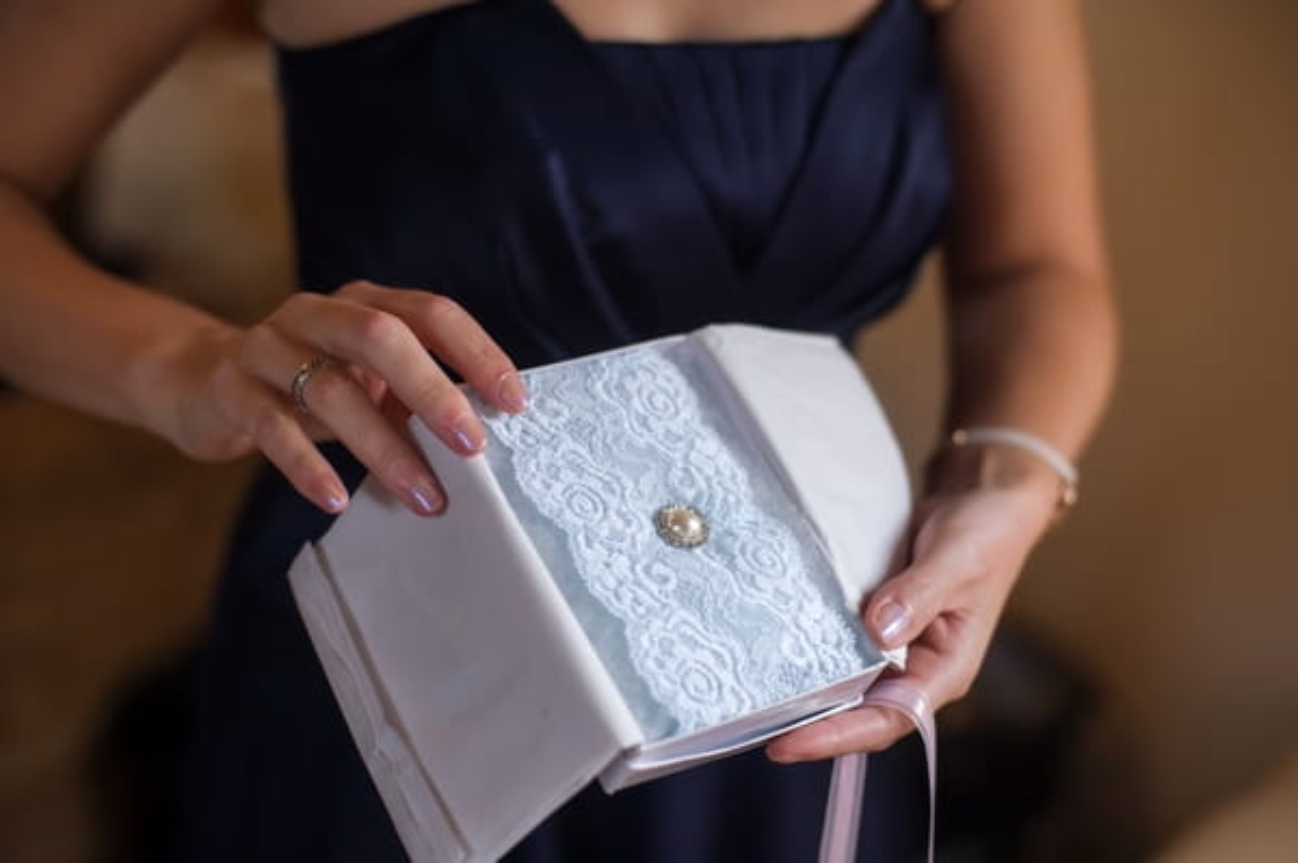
Q1. Give the depth of the white bracelet at (1028,446) relative to the camera.
[A] 455.7 centimetres
[B] 254.1 centimetres
[C] 79.0 centimetres
[D] 141.7 centimetres
A1. [C] 79.0 centimetres

